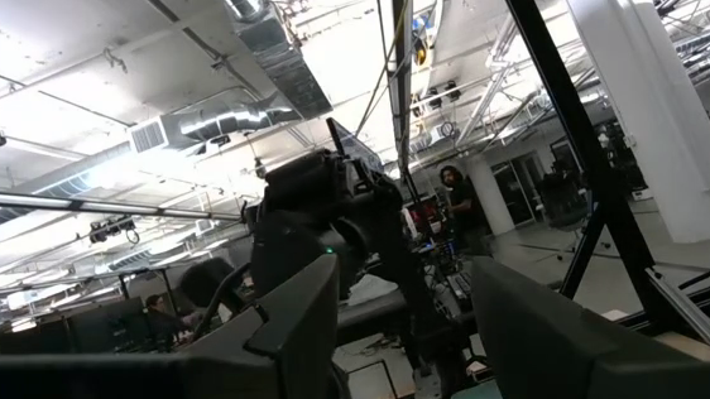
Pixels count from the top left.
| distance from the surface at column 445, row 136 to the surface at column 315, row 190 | 5.158 m |
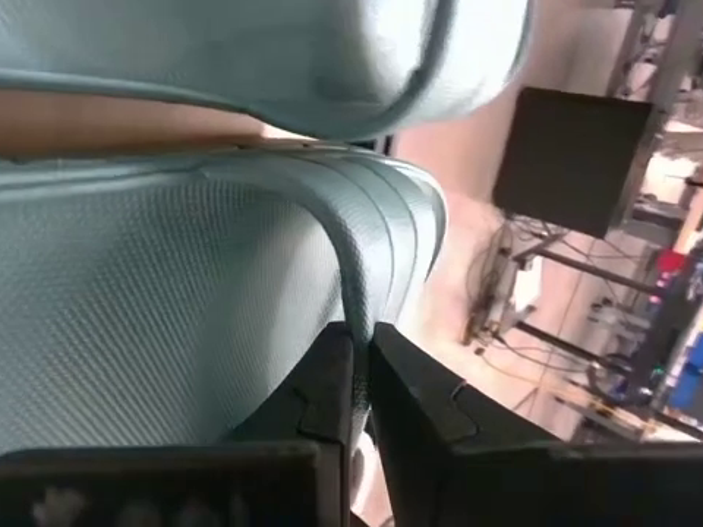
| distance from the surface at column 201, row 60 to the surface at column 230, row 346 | 0.077 m |
